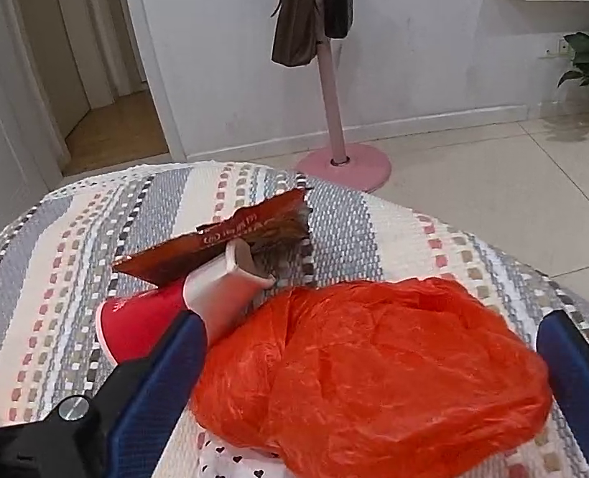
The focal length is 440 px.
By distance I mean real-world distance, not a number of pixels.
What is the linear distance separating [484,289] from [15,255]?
1.091 ft

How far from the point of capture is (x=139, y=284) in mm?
257

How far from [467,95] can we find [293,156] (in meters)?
0.786

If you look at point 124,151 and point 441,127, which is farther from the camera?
point 124,151

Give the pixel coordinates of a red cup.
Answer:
[147,316]

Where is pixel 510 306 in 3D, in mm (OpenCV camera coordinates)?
(101, 34, 191)

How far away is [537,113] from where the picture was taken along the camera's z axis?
1.708m

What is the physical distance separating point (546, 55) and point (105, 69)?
2.876 metres

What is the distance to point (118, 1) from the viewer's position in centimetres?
274.2

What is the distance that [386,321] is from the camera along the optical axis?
0.123 m

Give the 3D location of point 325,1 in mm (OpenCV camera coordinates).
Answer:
(74, -730, 1229)

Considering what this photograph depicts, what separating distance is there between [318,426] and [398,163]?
1640mm

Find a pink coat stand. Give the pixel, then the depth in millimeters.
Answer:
[337,137], 1592 millimeters

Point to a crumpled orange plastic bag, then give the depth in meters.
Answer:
(377, 388), 0.099 meters

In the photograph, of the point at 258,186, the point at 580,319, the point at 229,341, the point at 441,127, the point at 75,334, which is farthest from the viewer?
the point at 441,127

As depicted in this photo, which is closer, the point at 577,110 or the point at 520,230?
the point at 520,230

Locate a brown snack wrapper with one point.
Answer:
[226,237]

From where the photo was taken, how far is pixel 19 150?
71.42 inches

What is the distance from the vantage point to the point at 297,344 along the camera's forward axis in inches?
5.04

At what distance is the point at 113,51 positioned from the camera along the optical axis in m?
2.879

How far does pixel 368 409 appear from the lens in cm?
9.4
